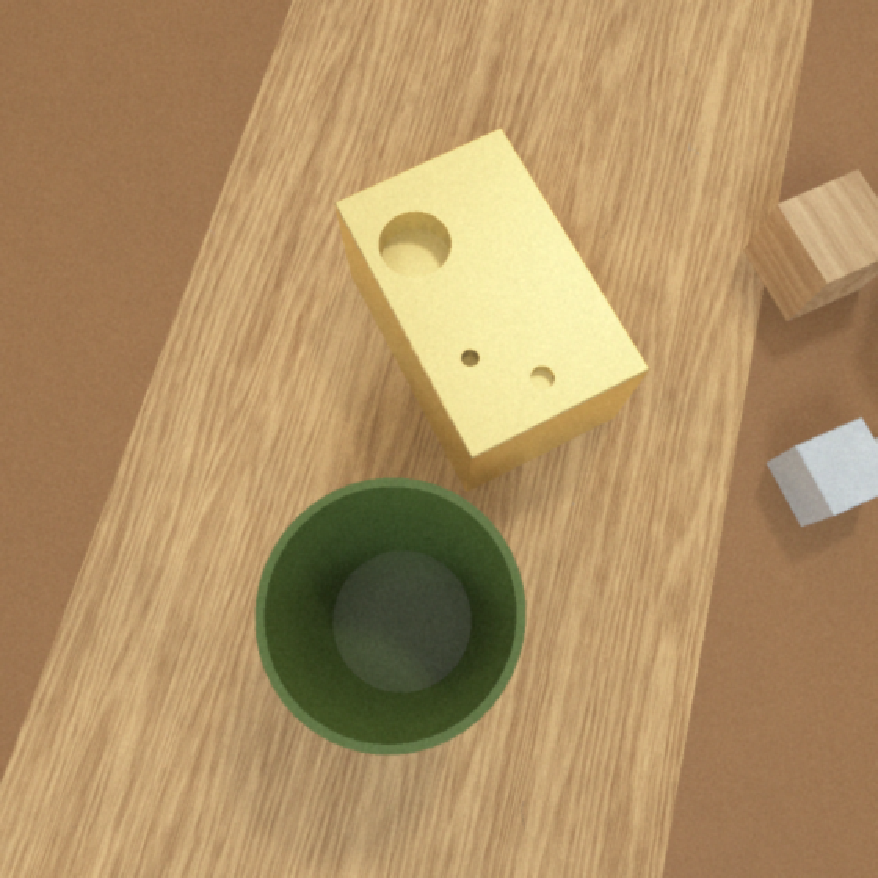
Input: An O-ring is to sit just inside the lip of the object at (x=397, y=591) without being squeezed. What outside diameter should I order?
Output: 2.7 inches
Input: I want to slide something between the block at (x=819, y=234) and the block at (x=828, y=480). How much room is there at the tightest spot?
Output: 1.9 inches
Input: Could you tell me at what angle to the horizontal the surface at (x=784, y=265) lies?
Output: 90°
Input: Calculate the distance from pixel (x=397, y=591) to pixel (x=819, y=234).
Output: 7.7 inches
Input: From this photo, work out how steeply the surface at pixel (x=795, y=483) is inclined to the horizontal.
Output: 90°
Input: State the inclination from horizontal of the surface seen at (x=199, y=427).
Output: 0°
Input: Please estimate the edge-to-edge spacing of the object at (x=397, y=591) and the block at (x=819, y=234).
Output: 6.1 inches
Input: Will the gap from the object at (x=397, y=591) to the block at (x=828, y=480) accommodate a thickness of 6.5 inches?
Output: No
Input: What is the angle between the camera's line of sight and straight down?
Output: 15°
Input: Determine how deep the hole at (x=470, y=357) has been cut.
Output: 0.3 inches
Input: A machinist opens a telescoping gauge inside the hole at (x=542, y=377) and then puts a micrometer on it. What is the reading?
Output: 0.3 inches
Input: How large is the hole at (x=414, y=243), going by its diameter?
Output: 0.9 inches
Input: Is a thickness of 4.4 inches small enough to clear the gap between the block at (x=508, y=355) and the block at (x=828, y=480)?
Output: No
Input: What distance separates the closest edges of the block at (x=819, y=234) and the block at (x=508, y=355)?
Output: 3.1 inches
